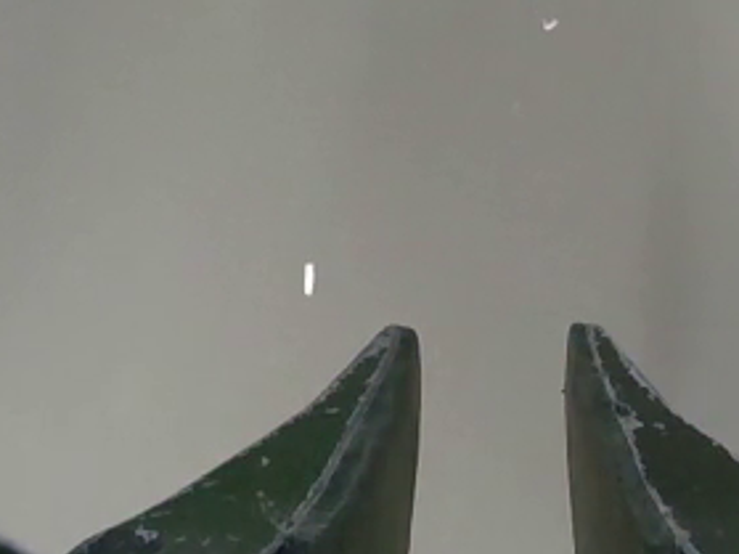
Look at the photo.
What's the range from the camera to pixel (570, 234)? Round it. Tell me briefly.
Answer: The distance from the camera to pixel (570, 234) is 10 inches.
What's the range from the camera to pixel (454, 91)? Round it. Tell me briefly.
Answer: The distance from the camera to pixel (454, 91) is 10 inches.
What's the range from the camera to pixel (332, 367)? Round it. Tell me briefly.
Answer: The distance from the camera to pixel (332, 367) is 11 inches.
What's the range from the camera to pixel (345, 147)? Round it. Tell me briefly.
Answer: The distance from the camera to pixel (345, 147) is 11 inches.
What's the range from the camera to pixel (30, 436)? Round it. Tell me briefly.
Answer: The distance from the camera to pixel (30, 436) is 12 inches.
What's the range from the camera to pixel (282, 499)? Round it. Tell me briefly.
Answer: The distance from the camera to pixel (282, 499) is 3 inches.
